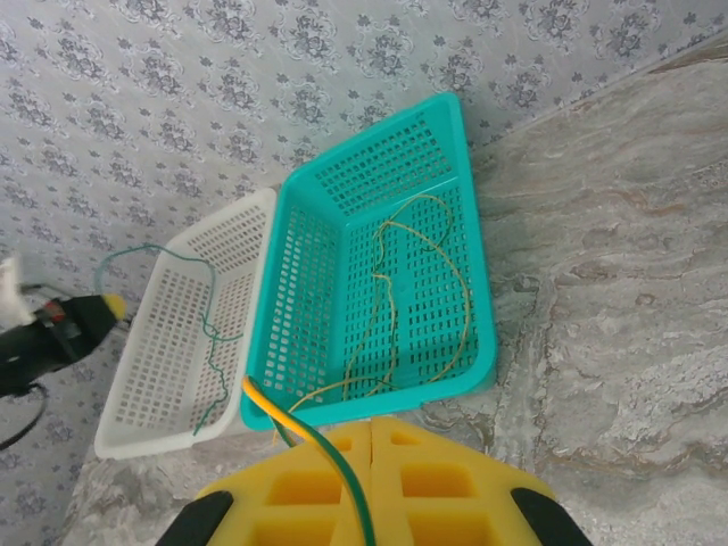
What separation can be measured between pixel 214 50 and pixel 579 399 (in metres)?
0.51

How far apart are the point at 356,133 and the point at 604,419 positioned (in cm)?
43.0

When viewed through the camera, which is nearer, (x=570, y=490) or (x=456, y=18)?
(x=570, y=490)

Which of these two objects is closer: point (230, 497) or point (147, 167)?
point (230, 497)

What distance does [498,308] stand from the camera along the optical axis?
0.45 meters

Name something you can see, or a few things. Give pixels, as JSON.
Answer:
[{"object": "yellow-and-green cable", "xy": [328, 453]}]

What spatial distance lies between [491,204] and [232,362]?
41.8 centimetres

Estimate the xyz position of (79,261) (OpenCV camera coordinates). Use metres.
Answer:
(-0.521, -0.023, 0.801)

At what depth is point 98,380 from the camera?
2.905 ft

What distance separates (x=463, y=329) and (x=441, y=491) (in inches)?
15.35

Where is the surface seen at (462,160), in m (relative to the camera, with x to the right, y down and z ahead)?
(0.093, -0.109, 0.428)

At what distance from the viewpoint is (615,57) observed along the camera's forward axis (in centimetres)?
50.1

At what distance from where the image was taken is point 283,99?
1.780ft

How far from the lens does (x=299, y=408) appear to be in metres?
0.47

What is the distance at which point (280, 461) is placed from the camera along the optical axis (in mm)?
73

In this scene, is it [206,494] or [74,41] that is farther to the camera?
[74,41]

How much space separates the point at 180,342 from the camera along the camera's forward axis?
26.91 inches

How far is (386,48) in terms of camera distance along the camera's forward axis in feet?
1.62
